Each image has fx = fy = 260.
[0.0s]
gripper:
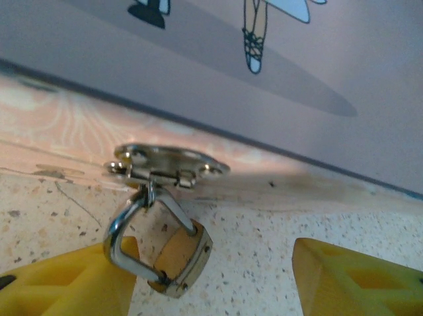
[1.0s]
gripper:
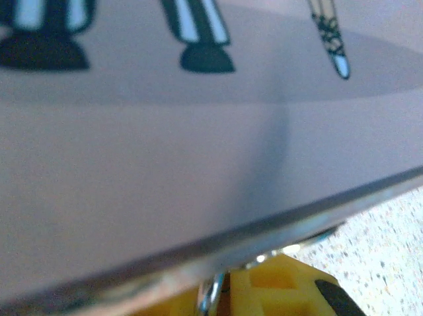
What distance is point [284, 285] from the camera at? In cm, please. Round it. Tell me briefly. 6 cm, roughly.
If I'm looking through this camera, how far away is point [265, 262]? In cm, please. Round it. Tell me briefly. Estimated at 7 cm.
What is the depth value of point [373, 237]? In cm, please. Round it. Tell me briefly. Looks like 17 cm.
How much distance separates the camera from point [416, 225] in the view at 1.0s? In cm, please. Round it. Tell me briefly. Roughly 20 cm.
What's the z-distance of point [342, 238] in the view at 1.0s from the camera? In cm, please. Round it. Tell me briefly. Approximately 16 cm.
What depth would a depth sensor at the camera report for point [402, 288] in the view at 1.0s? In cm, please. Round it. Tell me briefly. I'd say 17 cm.
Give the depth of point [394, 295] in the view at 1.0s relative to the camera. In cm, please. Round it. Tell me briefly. That's 17 cm.
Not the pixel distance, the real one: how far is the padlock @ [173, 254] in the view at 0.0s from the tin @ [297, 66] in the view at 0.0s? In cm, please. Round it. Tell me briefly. I'd say 8 cm.
